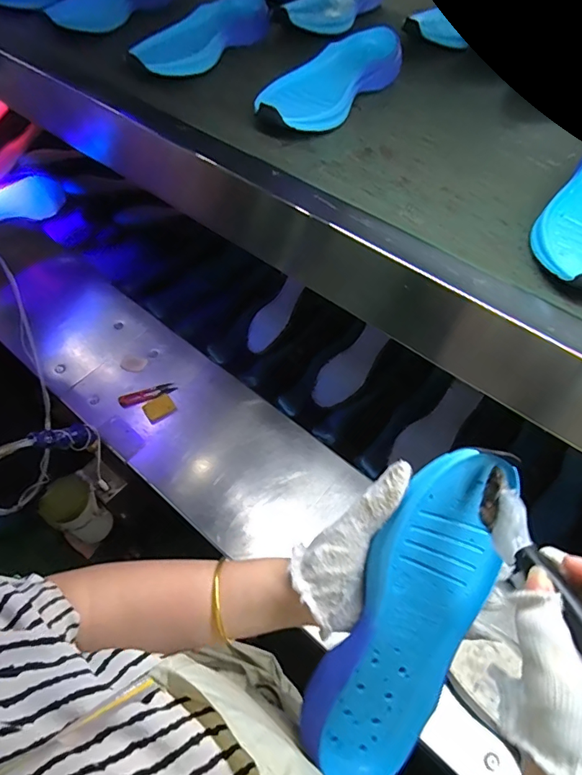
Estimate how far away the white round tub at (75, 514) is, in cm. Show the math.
Edge pixels: (46, 488), (111, 530)
Physical size ≈ 13.5 cm
Size in pixels = sqrt((111 - 46)^2 + (530 - 488)^2) = 77 px
Focal length ≈ 460 px
Distance = focal length * physical size / size in pixels = 460 * 13.5 / 77 = 80.6 cm
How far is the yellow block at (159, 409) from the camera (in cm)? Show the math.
Edge pixels: (145, 416), (173, 401)
Physical size ≈ 5.6 cm
Size in pixels = sqrt((173 - 145)^2 + (416 - 401)^2) = 32 px
Distance = focal length * physical size / size in pixels = 460 * 5.6 / 32 = 80.5 cm
